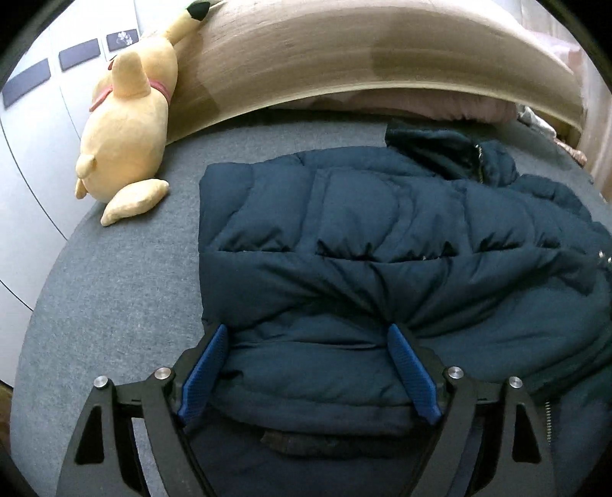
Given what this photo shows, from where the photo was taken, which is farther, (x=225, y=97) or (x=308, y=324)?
(x=225, y=97)

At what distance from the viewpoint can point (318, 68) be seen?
1.026 feet

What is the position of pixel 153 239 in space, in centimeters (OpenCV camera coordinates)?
(-15.2, -2.3, 20.0)

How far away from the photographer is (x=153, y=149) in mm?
254

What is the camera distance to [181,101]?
0.33 m

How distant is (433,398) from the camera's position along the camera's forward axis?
0.06m

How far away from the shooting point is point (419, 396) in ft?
0.23

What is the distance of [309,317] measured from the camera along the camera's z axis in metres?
0.12

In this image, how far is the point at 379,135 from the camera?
0.30 m

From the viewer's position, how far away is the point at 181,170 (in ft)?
0.95

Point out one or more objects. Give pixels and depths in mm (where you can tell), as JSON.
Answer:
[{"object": "bed", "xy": [114, 306], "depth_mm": 156}, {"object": "headboard", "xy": [344, 50]}]

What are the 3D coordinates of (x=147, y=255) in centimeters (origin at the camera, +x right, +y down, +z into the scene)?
(-15.1, -0.6, 18.7)

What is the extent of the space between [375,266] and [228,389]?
95 mm

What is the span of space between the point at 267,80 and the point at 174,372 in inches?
17.91

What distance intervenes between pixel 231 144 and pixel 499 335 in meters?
0.39

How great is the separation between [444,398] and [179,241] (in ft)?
0.72

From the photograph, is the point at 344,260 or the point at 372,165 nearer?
the point at 344,260

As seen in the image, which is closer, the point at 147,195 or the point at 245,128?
the point at 147,195
